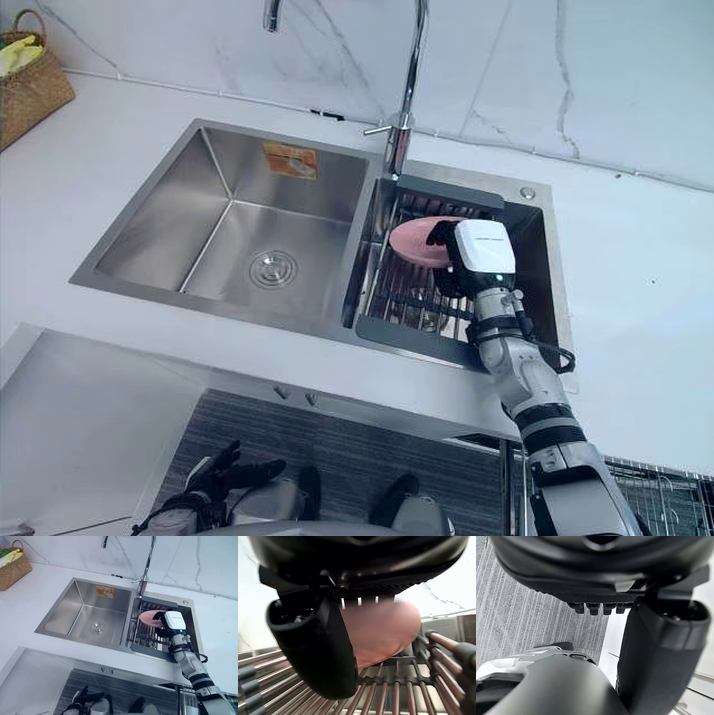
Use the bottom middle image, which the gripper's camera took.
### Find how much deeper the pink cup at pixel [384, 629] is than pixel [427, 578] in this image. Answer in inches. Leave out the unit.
2.1

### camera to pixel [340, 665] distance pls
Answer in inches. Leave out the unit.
2.7

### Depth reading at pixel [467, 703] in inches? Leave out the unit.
2.7

